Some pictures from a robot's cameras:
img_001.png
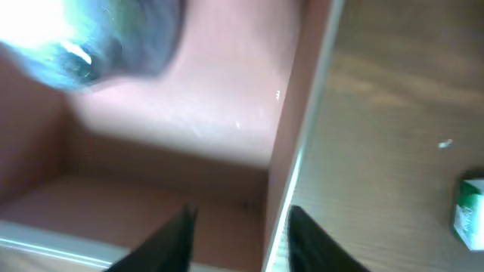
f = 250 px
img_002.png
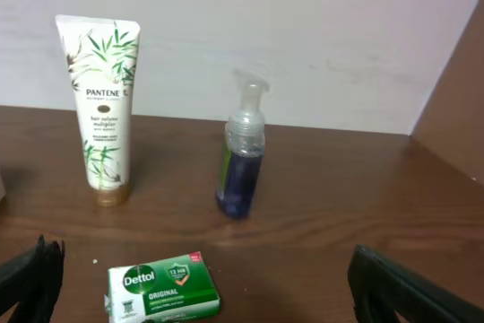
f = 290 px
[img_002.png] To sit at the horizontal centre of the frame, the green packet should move right.
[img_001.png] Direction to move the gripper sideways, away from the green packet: left.
